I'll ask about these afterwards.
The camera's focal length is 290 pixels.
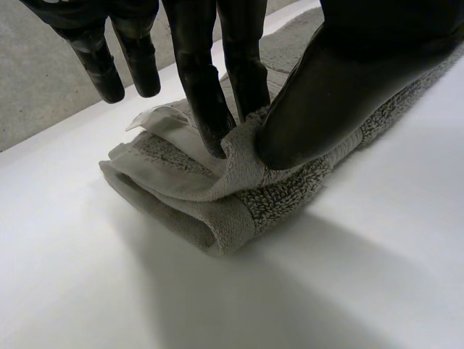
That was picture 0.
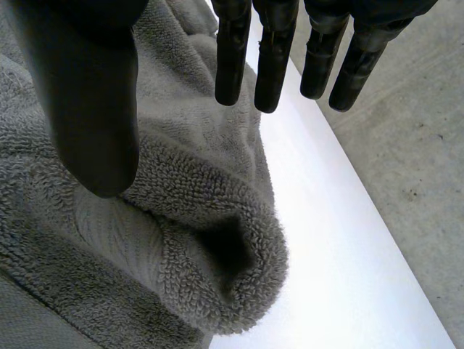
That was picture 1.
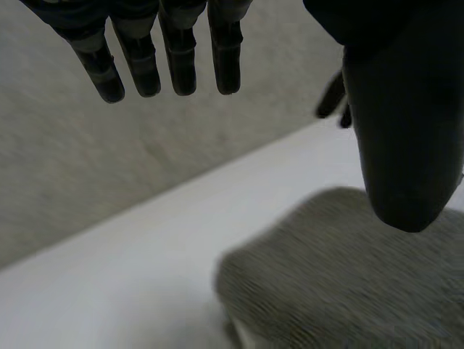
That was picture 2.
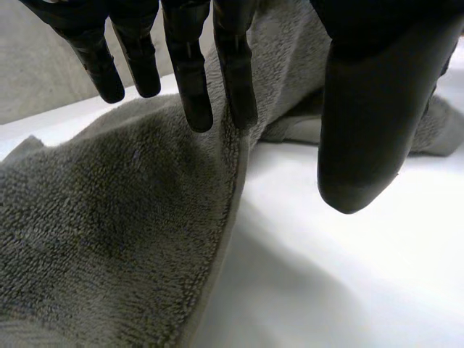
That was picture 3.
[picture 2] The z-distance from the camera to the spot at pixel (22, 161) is 53 cm.
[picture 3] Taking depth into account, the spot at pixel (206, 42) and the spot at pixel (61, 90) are 37 cm apart.
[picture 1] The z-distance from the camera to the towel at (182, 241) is 12 cm.
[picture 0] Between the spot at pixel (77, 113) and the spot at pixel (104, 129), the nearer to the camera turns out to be the spot at pixel (104, 129).
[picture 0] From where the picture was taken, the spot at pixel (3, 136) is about 55 cm away.
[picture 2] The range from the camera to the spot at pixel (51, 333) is 30 cm.
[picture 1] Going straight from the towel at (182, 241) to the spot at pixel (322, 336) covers 23 cm.
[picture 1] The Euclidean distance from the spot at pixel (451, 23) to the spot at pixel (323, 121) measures 28 cm.
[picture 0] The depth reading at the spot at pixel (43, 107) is 57 cm.
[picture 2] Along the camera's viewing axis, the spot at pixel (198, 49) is 70 cm out.
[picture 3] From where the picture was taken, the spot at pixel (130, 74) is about 68 cm away.
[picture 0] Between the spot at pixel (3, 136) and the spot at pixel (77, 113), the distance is 14 cm.
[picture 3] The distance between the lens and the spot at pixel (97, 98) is 63 cm.
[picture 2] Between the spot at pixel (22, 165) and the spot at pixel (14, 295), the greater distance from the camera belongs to the spot at pixel (22, 165).
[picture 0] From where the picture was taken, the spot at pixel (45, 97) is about 57 cm away.
